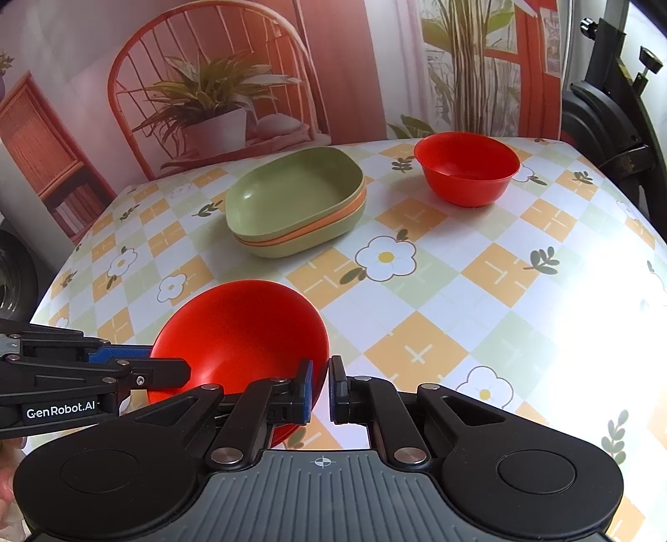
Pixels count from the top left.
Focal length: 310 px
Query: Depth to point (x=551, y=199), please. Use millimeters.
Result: Its depth is about 287mm.
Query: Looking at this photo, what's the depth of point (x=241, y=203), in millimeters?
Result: Depth: 358mm.
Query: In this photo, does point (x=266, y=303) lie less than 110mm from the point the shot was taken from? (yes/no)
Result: No
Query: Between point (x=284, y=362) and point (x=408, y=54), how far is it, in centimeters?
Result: Looks like 55.9cm.
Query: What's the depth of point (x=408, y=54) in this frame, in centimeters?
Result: Around 42.5cm.
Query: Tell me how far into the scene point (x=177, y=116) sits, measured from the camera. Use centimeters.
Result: That's 51.8cm.
